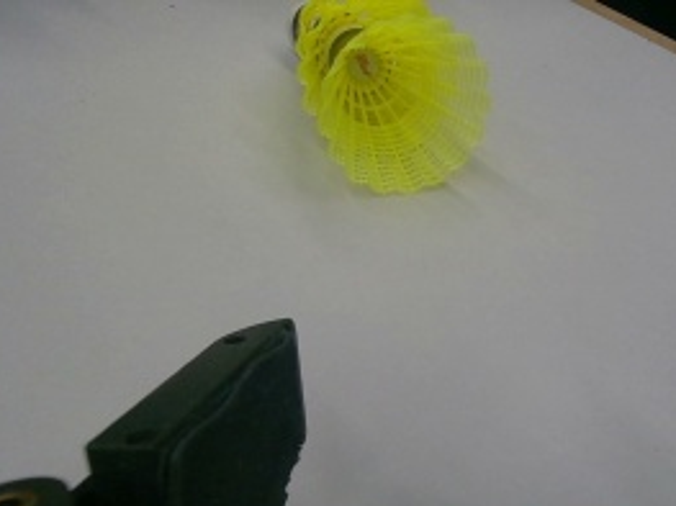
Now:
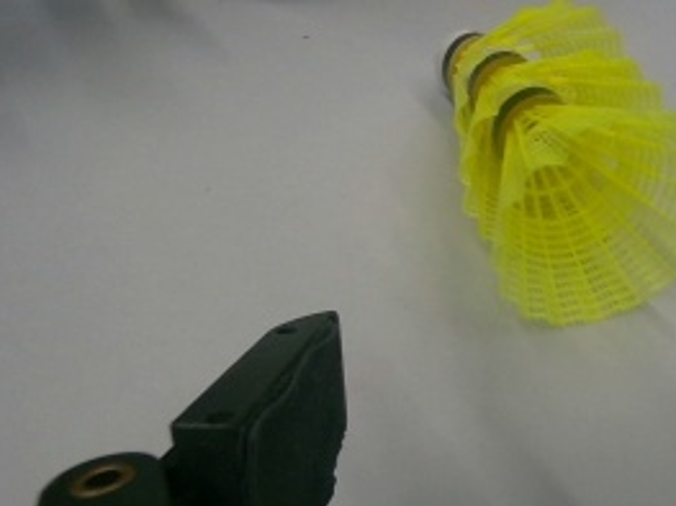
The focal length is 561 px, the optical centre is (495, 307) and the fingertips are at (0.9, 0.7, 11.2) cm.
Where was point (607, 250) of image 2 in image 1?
[418, 147]
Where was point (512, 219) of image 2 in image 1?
[342, 116]
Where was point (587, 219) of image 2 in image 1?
[403, 126]
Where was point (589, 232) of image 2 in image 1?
[406, 135]
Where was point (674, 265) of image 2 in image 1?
[464, 152]
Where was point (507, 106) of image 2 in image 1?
[338, 45]
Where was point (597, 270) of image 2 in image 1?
[410, 161]
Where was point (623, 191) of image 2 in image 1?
[428, 104]
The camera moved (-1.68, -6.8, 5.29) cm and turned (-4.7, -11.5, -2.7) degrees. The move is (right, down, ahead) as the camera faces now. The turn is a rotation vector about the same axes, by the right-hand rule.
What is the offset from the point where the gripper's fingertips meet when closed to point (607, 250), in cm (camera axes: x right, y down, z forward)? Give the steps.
In image 1: (418, 147)
Lens distortion: small
Corrected for the turn = (418, 147) rotated by (4.7, 11.5, 2.7) degrees = (539, 96)
Disparity in y = 96 − 250 = -154 px
Pixels from centre = 96 − 307 = -211 px
Depth = (focal length × move down − pixels from centre × move ahead) ÷ disparity = (561 × (-6.8) − (-211) × 5.29) ÷ (-154) = (-3814.8 − (-1116.19)) ÷ (-154) = -2698.61 ÷ (-154) = 17.5 cm
Right of the camera = (x − centre x) × depth ÷ focal length = (607 − 495) × 17.5 ÷ 561 = 3.5 cm
Down from the camera = (y − centre y) × depth ÷ focal length = (250 − 307) × 17.5 ÷ 561 = -1.8 cm
Offset = (right, down, depth) − fingertips = (3.5, -1.8, 17.5) − (0.9, 0.7, 11.2) = (2.6, -2.5, 6.3) cm
Between the fingers? no
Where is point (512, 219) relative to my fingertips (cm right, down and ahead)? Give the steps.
In image 1: (342, 116)
Lens distortion: small
Corrected for the turn = (342, 116) rotated by (4.7, 11.5, 2.7) degrees = (465, 66)
Disparity in y = 66 − 219 = -153 px
Pixels from centre = 66 − 307 = -241 px
Depth = (focal length × move down − pixels from centre × move ahead) ÷ disparity = (561 × (-6.8) − (-241) × 5.29) ÷ (-153) = (-3814.8 − (-1274.89)) ÷ (-153) = -2539.91 ÷ (-153) = 16.6 cm
Right of the camera = (x − centre x) × depth ÷ focal length = (512 − 495) × 16.6 ÷ 561 = 0.5 cm
Down from the camera = (y − centre y) × depth ÷ focal length = (219 − 307) × 16.6 ÷ 561 = -2.6 cm
Offset = (right, down, depth) − fingertips = (0.5, -2.6, 16.6) − (0.9, 0.7, 11.2) = (-0.4, -3.3, 5.4) cm
Between the fingers? no
